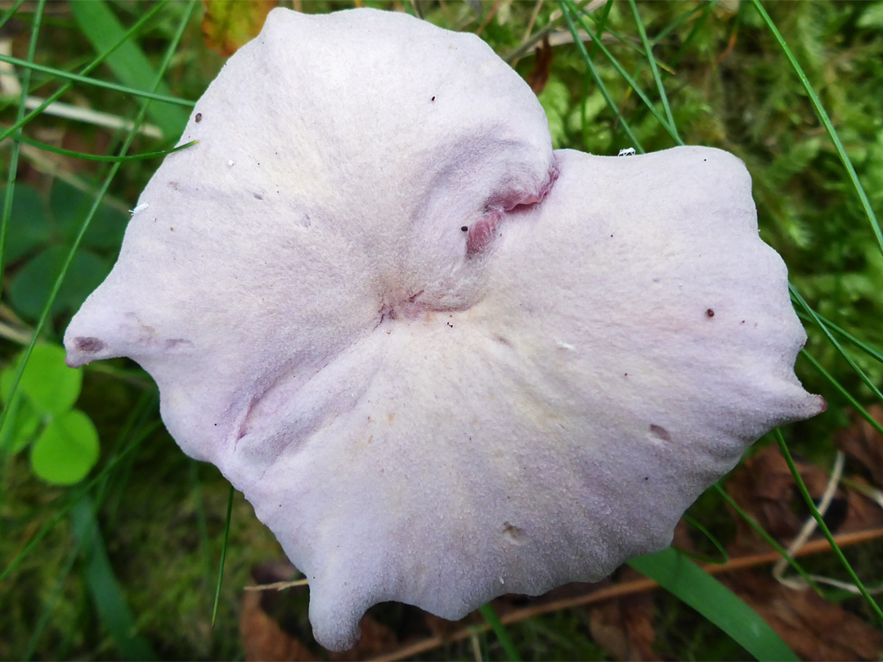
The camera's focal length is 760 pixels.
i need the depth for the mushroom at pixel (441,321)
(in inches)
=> 3.1 inches
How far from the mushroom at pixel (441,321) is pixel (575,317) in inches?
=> 0.5 inches
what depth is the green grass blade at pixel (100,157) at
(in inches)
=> 3.5 inches
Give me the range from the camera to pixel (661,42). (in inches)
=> 4.3 inches
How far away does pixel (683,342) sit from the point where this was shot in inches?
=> 2.8 inches
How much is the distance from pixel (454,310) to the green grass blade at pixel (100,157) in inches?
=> 1.9 inches
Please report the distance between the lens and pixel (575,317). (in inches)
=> 2.9 inches
